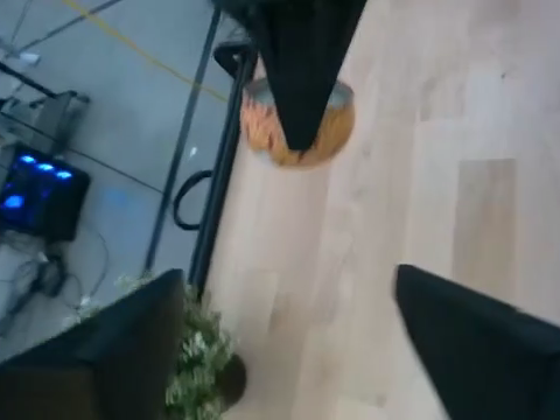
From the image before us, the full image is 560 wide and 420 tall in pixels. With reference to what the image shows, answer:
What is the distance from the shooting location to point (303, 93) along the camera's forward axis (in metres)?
0.168

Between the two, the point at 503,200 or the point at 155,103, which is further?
the point at 155,103

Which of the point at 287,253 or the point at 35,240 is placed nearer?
the point at 287,253

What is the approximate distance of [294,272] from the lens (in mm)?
457

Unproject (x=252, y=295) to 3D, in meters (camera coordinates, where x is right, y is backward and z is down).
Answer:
(-0.036, -0.475, 0.108)

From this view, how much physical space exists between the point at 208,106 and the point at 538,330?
2.098 m

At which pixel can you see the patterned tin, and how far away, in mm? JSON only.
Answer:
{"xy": [333, 126], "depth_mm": 196}

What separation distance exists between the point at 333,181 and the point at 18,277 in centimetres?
272.8

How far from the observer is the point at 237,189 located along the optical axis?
1.797ft

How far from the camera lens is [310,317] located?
0.427 metres

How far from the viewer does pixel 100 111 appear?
2648mm

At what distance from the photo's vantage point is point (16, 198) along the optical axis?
2.056m

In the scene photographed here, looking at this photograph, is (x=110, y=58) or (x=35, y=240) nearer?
(x=35, y=240)

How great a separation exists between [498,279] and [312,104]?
0.278m

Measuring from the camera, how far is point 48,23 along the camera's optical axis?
11.570ft

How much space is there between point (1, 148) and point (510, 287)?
2.617m

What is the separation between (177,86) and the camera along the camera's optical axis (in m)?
2.255

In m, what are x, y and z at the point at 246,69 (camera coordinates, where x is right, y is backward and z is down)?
(-0.055, -0.608, -0.227)
